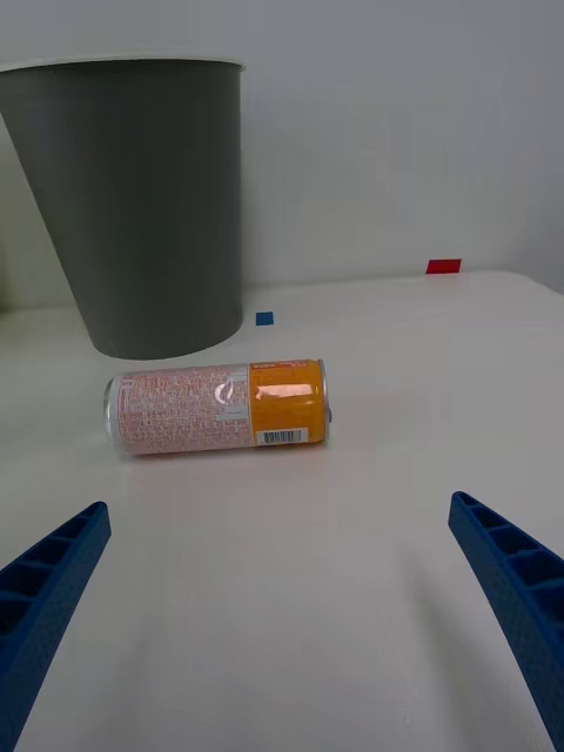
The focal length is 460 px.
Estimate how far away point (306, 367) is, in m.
0.283
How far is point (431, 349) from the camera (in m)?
0.412
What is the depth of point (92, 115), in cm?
30.9
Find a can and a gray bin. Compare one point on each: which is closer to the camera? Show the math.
Can: at (217, 407), depth ≈ 27.0 cm
Gray bin: at (142, 222), depth ≈ 35.7 cm
Depths: 27.0 < 35.7
Closer to the camera: can
